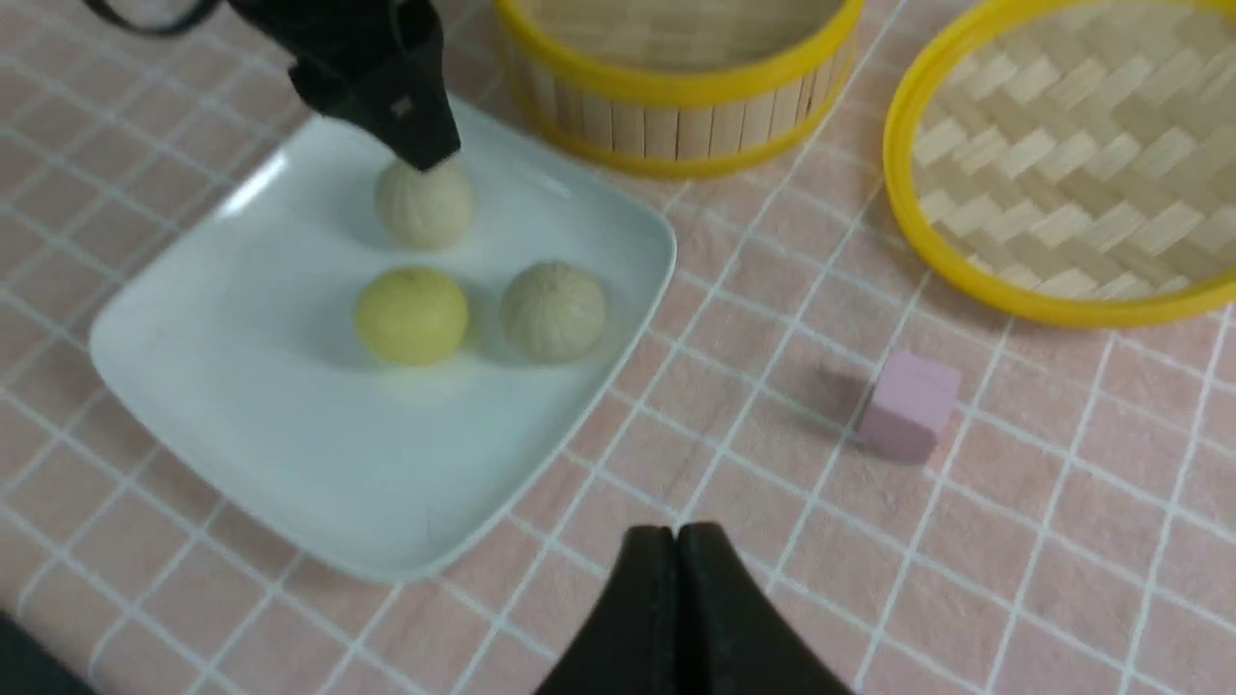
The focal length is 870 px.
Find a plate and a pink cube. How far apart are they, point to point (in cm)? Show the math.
Plate: at (375, 457), depth ~ 43.2 cm
Pink cube: at (908, 413), depth ~ 40.2 cm
Offset across the image ~ 25.4 cm
Depth offset = 43.2 - 40.2 = 3.0 cm
Distance = sqrt(offset across the image**2 + depth offset**2) = sqrt(25.4**2 + 3.0**2) = 25.6 cm
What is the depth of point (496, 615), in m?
0.39
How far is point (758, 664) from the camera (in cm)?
8.0
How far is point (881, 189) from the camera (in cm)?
51.9
